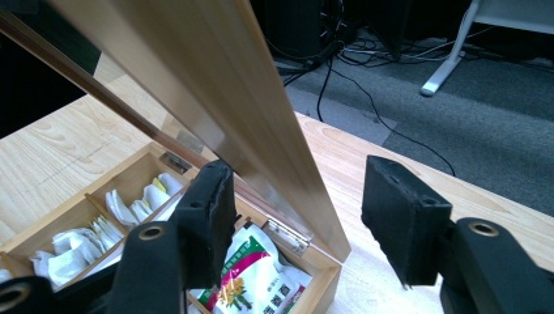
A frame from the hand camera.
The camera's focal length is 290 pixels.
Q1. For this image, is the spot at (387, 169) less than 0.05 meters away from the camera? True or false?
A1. false

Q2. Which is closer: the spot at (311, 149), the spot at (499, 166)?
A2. the spot at (311, 149)

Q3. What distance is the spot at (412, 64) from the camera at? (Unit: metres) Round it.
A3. 1.70 meters

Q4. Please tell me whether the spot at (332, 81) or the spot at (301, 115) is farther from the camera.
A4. the spot at (332, 81)

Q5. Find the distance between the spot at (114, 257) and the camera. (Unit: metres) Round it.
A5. 0.22 meters

